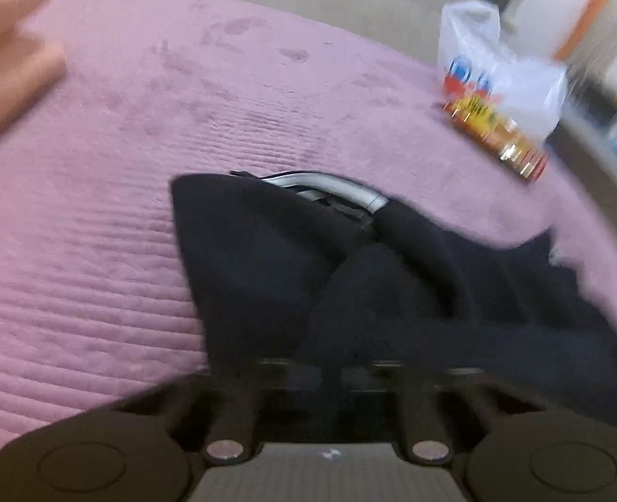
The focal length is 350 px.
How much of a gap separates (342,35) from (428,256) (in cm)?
95.0

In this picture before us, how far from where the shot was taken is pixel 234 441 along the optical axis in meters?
0.063

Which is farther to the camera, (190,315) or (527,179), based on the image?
(527,179)

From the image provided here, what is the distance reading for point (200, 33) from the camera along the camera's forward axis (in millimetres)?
546

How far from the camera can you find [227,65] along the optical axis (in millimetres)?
468

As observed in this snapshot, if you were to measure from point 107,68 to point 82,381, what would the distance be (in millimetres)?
398

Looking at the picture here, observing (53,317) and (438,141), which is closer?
(53,317)

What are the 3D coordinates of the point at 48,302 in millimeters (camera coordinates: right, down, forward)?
(-156, 29, 167)

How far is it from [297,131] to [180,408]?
0.365 m

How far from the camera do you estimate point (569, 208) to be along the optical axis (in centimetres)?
67.6

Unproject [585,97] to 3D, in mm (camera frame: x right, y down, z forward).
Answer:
(1689, -978, 1518)

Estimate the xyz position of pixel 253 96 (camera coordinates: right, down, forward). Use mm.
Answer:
(-72, -198, 419)

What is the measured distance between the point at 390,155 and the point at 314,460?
16.84 inches

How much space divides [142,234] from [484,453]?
0.763ft

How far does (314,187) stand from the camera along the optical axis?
0.240m

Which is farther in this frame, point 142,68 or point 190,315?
point 142,68

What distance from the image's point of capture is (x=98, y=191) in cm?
23.4

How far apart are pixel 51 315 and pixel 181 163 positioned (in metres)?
0.172

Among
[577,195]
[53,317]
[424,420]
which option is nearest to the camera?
[424,420]

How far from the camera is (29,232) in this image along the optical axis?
0.616 feet

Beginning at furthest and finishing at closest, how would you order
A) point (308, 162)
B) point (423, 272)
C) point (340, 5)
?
point (340, 5) > point (308, 162) > point (423, 272)

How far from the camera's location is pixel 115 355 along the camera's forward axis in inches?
6.56

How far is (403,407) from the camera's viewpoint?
7.3 centimetres
